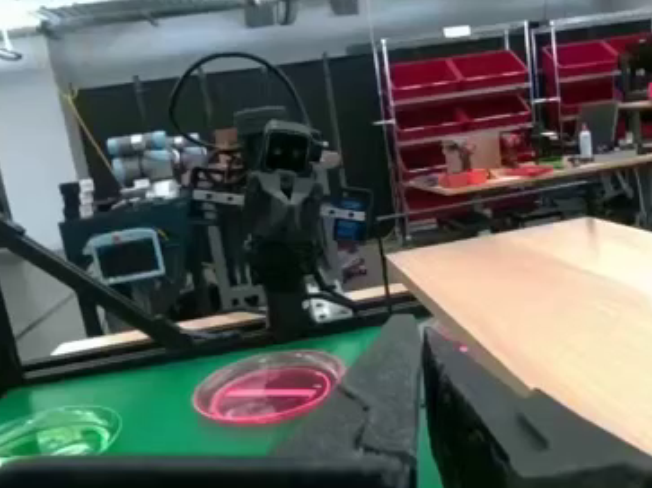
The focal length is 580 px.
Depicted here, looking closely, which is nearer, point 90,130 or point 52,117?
point 90,130

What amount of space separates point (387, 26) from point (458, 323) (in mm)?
4674

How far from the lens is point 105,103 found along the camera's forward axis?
3896 mm

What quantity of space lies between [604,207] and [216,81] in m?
2.710

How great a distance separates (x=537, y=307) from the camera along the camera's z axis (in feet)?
0.997

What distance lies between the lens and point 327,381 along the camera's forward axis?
1.918ft

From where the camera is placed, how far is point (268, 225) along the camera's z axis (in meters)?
0.547

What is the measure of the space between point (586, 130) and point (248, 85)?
87.61 inches

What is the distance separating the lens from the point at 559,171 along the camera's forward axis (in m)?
2.850

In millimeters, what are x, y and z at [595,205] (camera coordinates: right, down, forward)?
(1725, -247, 3629)

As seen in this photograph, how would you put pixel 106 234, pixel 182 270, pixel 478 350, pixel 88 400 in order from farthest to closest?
1. pixel 182 270
2. pixel 106 234
3. pixel 88 400
4. pixel 478 350

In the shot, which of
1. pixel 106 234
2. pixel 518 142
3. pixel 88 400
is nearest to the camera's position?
pixel 88 400

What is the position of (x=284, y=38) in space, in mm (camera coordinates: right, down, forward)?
(-320, -1620, 4575)

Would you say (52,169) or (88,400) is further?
(52,169)

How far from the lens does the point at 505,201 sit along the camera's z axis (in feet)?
10.016

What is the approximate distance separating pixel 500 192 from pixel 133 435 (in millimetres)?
2509

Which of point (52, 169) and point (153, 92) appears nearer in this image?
point (153, 92)

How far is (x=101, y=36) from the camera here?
4.514 metres

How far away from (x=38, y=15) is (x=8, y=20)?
20.7cm

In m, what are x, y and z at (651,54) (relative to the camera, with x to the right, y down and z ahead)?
(2.196, -1.279, 3.781)

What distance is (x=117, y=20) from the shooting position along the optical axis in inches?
177.02

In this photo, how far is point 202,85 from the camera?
12.970 ft

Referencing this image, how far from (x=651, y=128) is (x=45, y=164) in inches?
169.92
